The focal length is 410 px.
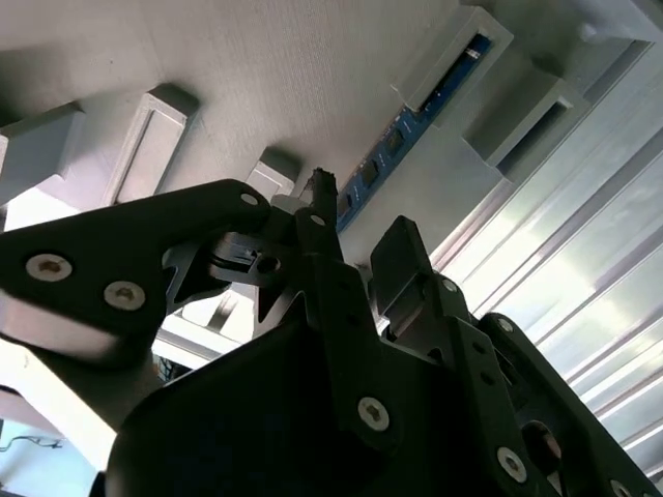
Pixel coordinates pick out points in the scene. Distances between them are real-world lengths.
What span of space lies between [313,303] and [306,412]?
0.023 m

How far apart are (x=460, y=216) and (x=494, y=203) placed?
0.018 m

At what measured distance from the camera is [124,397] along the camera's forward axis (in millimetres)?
65

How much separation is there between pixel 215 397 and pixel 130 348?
0.054 ft

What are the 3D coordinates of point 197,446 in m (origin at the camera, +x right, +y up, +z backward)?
(-0.018, -0.028, -0.056)

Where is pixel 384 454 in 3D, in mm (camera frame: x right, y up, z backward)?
(8, -31, -61)

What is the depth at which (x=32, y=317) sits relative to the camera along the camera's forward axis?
6.2 centimetres

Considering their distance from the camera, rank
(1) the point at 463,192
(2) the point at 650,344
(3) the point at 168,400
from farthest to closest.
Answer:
1. (2) the point at 650,344
2. (1) the point at 463,192
3. (3) the point at 168,400

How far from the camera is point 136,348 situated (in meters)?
0.067

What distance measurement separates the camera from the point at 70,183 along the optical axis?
0.181 m

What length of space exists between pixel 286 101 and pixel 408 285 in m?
0.086

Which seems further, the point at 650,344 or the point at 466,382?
the point at 650,344

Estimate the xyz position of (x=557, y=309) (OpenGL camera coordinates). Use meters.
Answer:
(0.121, -0.034, -0.217)

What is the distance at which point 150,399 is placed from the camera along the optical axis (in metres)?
0.062

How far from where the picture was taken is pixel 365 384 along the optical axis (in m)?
0.070

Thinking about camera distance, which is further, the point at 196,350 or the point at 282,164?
the point at 196,350

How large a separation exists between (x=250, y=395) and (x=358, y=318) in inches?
1.10

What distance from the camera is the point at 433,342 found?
0.103 m

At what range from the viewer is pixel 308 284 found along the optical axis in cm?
9.2

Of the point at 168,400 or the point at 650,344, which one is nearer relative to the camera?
the point at 168,400

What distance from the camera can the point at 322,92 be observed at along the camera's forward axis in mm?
157

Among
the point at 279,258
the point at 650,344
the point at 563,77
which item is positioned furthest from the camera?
the point at 650,344

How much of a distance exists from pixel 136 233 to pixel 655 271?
0.235 meters
